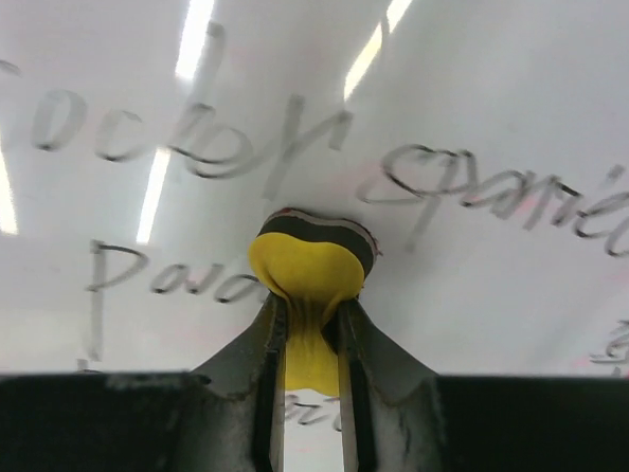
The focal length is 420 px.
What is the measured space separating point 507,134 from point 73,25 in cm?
11.7

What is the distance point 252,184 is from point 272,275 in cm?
2.8

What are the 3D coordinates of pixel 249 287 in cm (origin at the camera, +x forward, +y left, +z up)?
(14.9, 2.3, -1.8)

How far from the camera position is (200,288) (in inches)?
5.83

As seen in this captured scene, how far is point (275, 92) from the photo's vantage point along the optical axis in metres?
0.11

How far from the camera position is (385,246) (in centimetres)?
13.8

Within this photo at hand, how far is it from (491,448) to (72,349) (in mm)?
185

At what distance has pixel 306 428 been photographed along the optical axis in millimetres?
185

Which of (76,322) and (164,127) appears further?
(76,322)

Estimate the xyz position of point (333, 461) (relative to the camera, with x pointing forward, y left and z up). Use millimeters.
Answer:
(199, -9, -110)

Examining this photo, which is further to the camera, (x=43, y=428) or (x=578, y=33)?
(x=578, y=33)

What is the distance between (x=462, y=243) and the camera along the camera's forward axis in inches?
5.36

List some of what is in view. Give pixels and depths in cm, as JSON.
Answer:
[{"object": "yellow eraser", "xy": [306, 265], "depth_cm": 12.3}, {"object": "whiteboard", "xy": [484, 114], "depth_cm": 11.4}]

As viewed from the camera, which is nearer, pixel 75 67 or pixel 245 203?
pixel 75 67

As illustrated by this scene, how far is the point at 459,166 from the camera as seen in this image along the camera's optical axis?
122 millimetres

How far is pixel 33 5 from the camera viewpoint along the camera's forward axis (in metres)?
0.10

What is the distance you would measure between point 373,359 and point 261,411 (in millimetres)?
28

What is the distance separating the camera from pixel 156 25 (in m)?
0.10
